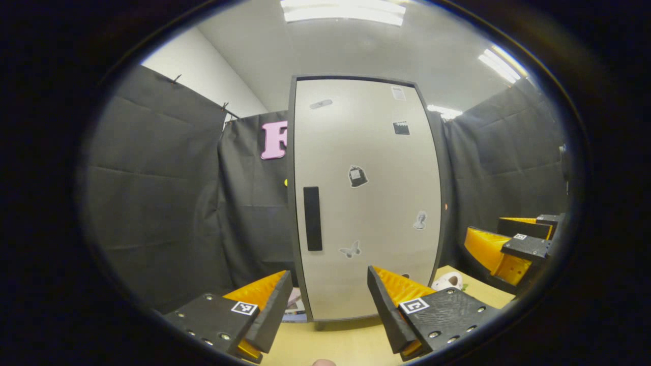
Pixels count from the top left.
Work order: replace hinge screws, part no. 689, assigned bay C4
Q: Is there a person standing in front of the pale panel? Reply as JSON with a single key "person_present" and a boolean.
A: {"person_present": false}
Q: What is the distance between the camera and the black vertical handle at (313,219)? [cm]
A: 35.8 centimeters
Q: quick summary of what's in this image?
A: A fisheye view of a pale, dark-framed door-like panel with stickers on it, surrounded by black curtains, with black and orange gripper fingers in the foreground.
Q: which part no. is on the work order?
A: 689
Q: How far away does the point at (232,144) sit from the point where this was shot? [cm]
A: 106.5 centimeters
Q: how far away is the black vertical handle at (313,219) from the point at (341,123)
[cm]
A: 27.7 centimeters
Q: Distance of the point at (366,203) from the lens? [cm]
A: 36.9 centimeters
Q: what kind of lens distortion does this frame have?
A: Strong fisheye, dark round border
